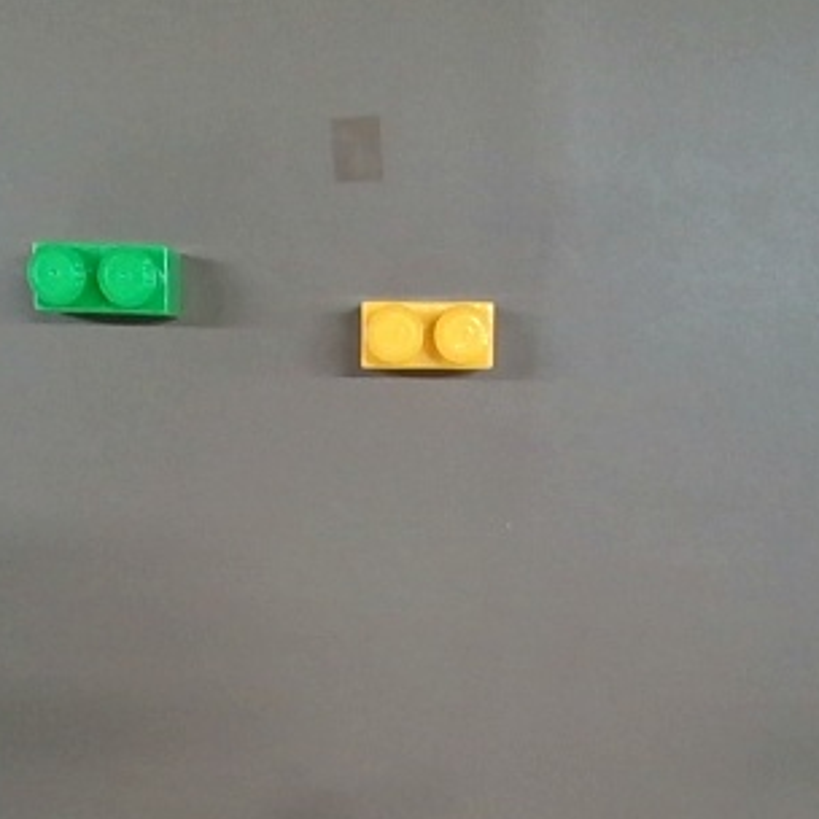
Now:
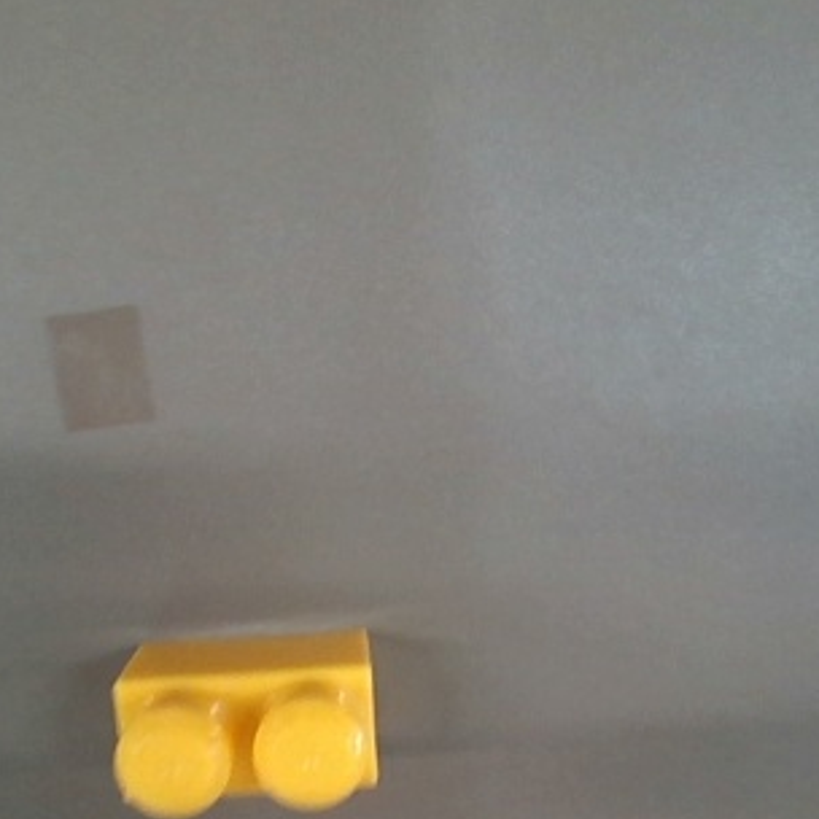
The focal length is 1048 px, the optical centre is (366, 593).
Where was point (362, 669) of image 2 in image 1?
[490, 304]
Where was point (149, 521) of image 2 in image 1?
[375, 234]
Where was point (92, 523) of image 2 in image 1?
[345, 234]
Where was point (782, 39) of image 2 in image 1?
out of view
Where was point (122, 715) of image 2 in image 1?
[365, 320]
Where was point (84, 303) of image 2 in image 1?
[352, 111]
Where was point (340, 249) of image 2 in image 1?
[489, 89]
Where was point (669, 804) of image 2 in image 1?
[650, 420]
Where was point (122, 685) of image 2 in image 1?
[367, 304]
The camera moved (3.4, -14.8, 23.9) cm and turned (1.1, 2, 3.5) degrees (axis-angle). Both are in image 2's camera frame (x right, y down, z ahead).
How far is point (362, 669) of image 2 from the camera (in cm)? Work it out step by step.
Match in image 1: (490, 304)
Lens distortion: small
Corrected for the turn = (490, 304) rotated by (-1.1, -2, -3.5) degrees = (435, 321)
Parallax in y = 321 − 669 = -348 px
Pixels from centre = 321 − 593 = -272 px
Depth = (focal length × move down − pixels from centre × move ahead) ÷ parallax = (1048 × (-14.8) − (-272) × 23.9) ÷ (-348) = (-15510.4 − (-6500.8)) ÷ (-348) = -9009.6 ÷ (-348) = 25.9 cm
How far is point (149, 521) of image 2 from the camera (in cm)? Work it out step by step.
Match in image 1: (375, 234)
Lens distortion: small
Corrected for the turn = (375, 234) rotated by (-1.1, -2, -3.5) degrees = (317, 257)
Parallax in y = 257 − 521 = -264 px
Pixels from centre = 257 − 593 = -336 px
Depth = (focal length × move down − pixels from centre × move ahead) ÷ parallax = (1048 × (-14.8) − (-336) × 23.9) ÷ (-264) = (-15510.4 − (-8030.4)) ÷ (-264) = -7480 ÷ (-264) = 28.3 cm
